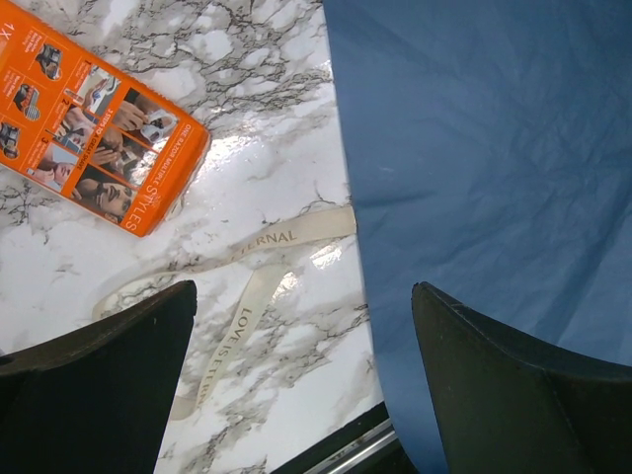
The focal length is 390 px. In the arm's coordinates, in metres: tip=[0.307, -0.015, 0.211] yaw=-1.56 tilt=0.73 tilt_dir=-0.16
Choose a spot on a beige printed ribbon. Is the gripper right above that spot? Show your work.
Beige printed ribbon: pixel (330, 224)
Going straight down, the gripper lands at: (280, 229)
Error right in the picture ≈ 0.044 m
Error up in the picture ≈ 0.003 m
Picture right, in the arm's axes = (cos(yaw), sin(yaw)) = (cos(-1.56), sin(-1.56)) = (0.011, -1.000)
Picture up, in the arm's axes = (-sin(yaw), cos(yaw)) = (1.000, 0.011)
Move = error right * picture right + error up * picture up = 0.044 * (0.011, -1.000) + 0.003 * (1.000, 0.011) = (0.003, -0.044) m
Target = tip + move = (0.307, -0.015) + (0.003, -0.044) = (0.310, -0.059) m
Length of the move = sqrt(0.003^2 + (-0.044)^2) = 0.044 m
Lined up (within 0.02 m)? 0.044 >= 0.02, so no
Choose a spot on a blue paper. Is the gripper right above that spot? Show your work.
Blue paper: pixel (486, 111)
Going straight down, the gripper lands at: (280, 229)
Error right in the picture ≈ 0.186 m
Error up in the picture ≈ 0.102 m
Picture right, in the arm's axes = (cos(yaw), sin(yaw)) = (cos(-1.56), sin(-1.56)) = (0.011, -1.000)
Picture up, in the arm's axes = (-sin(yaw), cos(yaw)) = (1.000, 0.011)
Move = error right * picture right + error up * picture up = 0.186 * (0.011, -1.000) + 0.102 * (1.000, 0.011) = (0.104, -0.185) m
Target = tip + move = (0.307, -0.015) + (0.104, -0.185) = (0.411, -0.200) m
Length of the move = sqrt(0.104^2 + (-0.185)^2) = 0.212 m
Lined up (within 0.02 m)? 0.212 >= 0.02, so no
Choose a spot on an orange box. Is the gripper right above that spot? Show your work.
Orange box: pixel (86, 132)
Going straight down, the gripper lands at: (280, 229)
Error right in the picture ≈ -0.140 m
Error up in the picture ≈ 0.078 m
Picture right, in the arm's axes = (cos(yaw), sin(yaw)) = (cos(-1.56), sin(-1.56)) = (0.011, -1.000)
Picture up, in the arm's axes = (-sin(yaw), cos(yaw)) = (1.000, 0.011)
Move = error right * picture right + error up * picture up = -0.140 * (0.011, -1.000) + 0.078 * (1.000, 0.011) = (0.076, 0.141) m
Target = tip + move = (0.307, -0.015) + (0.076, 0.141) = (0.383, 0.126) m
Length of the move = sqrt(0.076^2 + 0.141^2) = 0.160 m
Lined up (within 0.02 m)? 0.160 >= 0.02, so no
